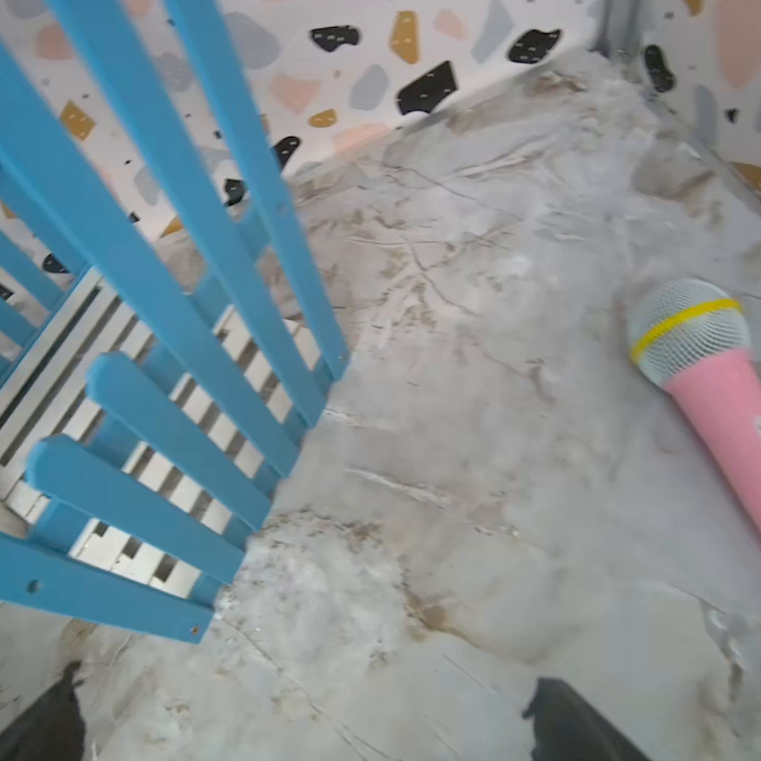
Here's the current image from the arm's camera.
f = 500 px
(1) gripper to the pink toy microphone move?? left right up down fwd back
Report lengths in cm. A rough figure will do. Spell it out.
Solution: Right by nineteen centimetres, up by one centimetre and forward by eighteen centimetres
